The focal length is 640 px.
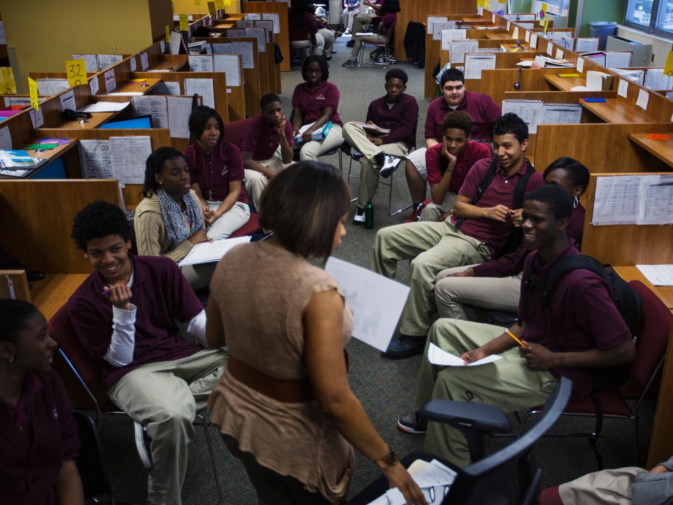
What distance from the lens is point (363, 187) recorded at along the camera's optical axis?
4661 mm

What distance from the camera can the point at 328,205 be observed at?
126 cm

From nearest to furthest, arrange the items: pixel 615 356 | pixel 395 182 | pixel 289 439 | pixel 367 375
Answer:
pixel 289 439, pixel 615 356, pixel 367 375, pixel 395 182

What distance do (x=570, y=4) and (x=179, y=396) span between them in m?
9.76

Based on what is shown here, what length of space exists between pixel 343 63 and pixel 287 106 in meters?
3.12

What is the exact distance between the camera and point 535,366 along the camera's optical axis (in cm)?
214

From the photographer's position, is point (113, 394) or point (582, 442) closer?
point (113, 394)

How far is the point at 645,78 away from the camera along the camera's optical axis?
494 centimetres

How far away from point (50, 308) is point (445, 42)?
5947 millimetres

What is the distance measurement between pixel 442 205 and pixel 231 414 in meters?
2.53

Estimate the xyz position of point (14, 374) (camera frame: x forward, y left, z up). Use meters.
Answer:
(1.74, 0.87, -0.33)

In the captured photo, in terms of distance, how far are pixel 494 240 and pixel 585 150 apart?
0.88 meters

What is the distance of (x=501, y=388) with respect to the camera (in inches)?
85.6

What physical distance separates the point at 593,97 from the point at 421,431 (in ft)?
9.48

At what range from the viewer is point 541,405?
2.18 meters

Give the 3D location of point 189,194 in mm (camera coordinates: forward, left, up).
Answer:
(3117, 713, 281)

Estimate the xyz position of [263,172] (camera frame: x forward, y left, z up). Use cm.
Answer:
(434, 49, 54)

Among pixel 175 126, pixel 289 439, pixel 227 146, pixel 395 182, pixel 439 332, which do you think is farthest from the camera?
pixel 395 182

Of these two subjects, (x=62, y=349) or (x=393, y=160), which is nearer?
(x=62, y=349)

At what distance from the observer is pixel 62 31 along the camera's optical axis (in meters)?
6.04

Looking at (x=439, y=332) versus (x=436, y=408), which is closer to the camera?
(x=436, y=408)

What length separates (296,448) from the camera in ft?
4.35

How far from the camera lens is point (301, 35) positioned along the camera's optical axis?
10200mm
